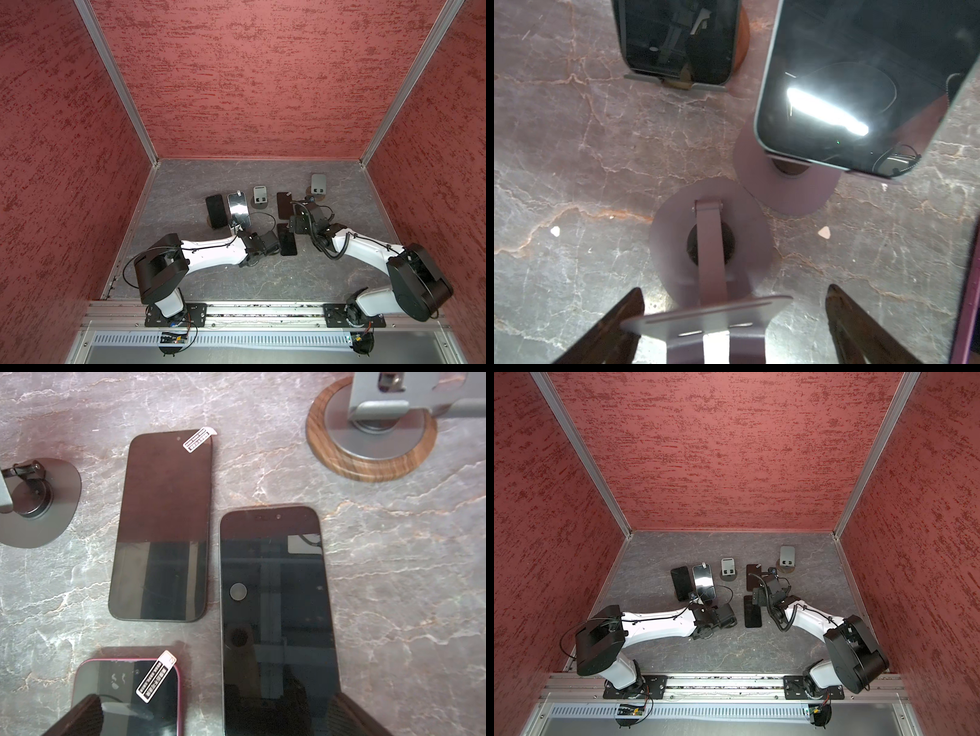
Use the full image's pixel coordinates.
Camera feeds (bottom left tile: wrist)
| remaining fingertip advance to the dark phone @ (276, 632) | 5.6cm |
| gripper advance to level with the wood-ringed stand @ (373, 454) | 12.8cm |
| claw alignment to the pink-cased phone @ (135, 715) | Left 4.6cm, down 4.9cm |
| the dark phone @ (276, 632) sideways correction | Right 4.2cm |
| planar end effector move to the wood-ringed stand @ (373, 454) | Right 12.1cm, up 8.4cm |
